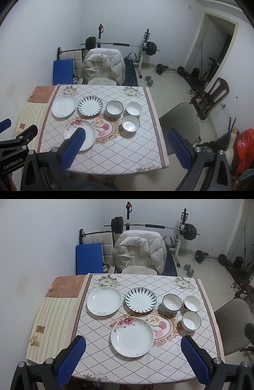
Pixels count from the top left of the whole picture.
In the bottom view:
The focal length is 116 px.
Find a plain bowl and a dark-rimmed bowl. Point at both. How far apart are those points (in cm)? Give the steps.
Plain bowl: pixel (192, 303), depth ≈ 65.8 cm
Dark-rimmed bowl: pixel (172, 302), depth ≈ 65.9 cm
Offset across the image ≈ 13.8 cm
Depth offset = 65.9 − 65.8 = 0.1 cm
Total distance = √(offset across the image² + depth offset²) = √(13.8² + 0.1²) = 13.8 cm
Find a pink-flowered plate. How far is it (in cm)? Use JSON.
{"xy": [132, 336], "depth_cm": 54.5}
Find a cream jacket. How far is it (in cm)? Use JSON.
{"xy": [142, 252], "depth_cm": 117.3}
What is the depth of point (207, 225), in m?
1.64
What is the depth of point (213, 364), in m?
0.07
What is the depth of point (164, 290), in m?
0.71
